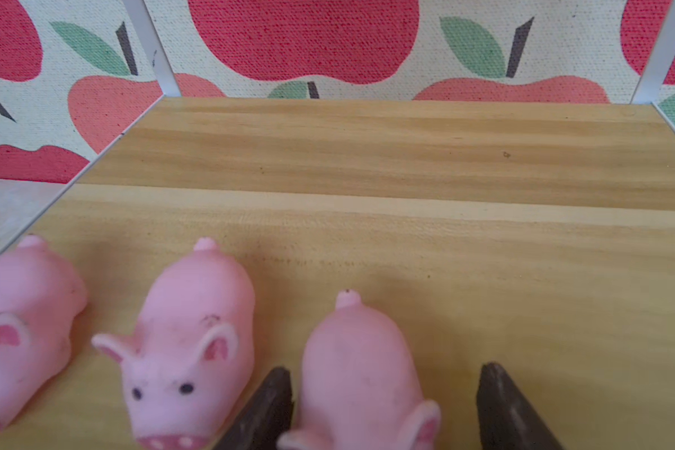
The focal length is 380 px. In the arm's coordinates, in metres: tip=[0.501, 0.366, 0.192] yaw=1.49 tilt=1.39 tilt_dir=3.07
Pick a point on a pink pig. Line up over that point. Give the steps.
Pink pig: at (362, 442)
Going straight down, the gripper lands at: (379, 384)
Offset right in the image ≈ -0.002 m
Offset up in the image ≈ -0.016 m
Image right, in the arm's axes = (cos(yaw), sin(yaw)) = (cos(1.49), sin(1.49)) = (0.081, 0.997)
Image up, in the arm's axes = (-sin(yaw), cos(yaw)) = (-0.997, 0.081)
Move = offset right · image right + offset up · image up = -0.002 · (0.081, 0.997) + (-0.016) · (-0.997, 0.081) = (0.016, -0.003) m
Goal = tip + move = (0.501, 0.366) + (0.016, -0.003) = (0.517, 0.363) m
Length of the move = √(0.016² + (-0.003)²) = 0.016 m
Lined up before the move (within 0.02 m)? 0.016 < 0.02, so yes
